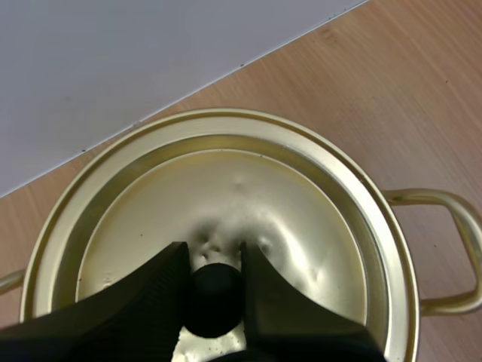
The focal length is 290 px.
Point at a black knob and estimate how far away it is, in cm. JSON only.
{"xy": [214, 302], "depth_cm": 11.0}
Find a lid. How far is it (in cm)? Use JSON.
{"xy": [301, 219], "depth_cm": 13.5}
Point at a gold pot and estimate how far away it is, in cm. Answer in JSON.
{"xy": [393, 260], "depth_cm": 12.7}
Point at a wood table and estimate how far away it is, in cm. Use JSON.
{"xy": [422, 90], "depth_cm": 22.0}
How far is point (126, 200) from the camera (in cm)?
14.2
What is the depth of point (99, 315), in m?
0.064
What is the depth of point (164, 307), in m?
0.093
